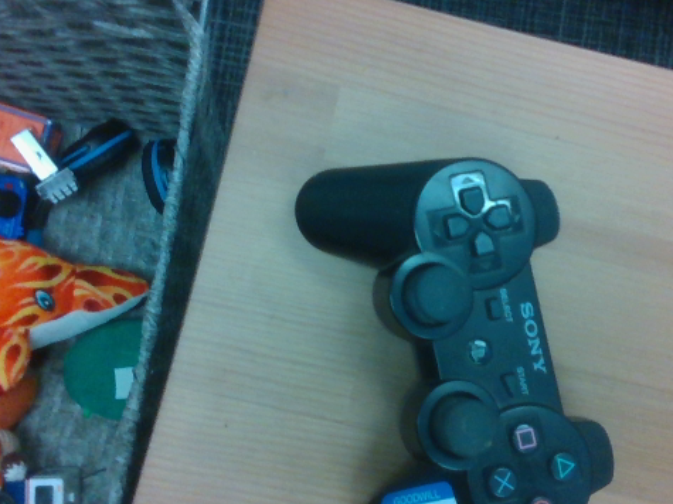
<question>Where along the depth axis is the spot at pixel 413,16, counting from the camera? A rough figure will do. Use a full sentence.</question>
<answer>The range from the camera to the spot at pixel 413,16 is 0.35 m.</answer>
<question>Depth to the spot at pixel 376,245, please. A rough figure will do. Use a full sentence.</question>
<answer>The camera sees the spot at pixel 376,245 at a depth of 0.31 m.</answer>
<question>I want to know how far the spot at pixel 38,435 is from the camera. A rough figure will do. Use a full sentence.</question>
<answer>The camera is separated from the spot at pixel 38,435 by 0.79 m.</answer>
<question>Depth reading at the spot at pixel 138,96? A rough figure will do. Use a full sentence.</question>
<answer>The distance between the camera and the spot at pixel 138,96 comes out to 0.71 m.</answer>
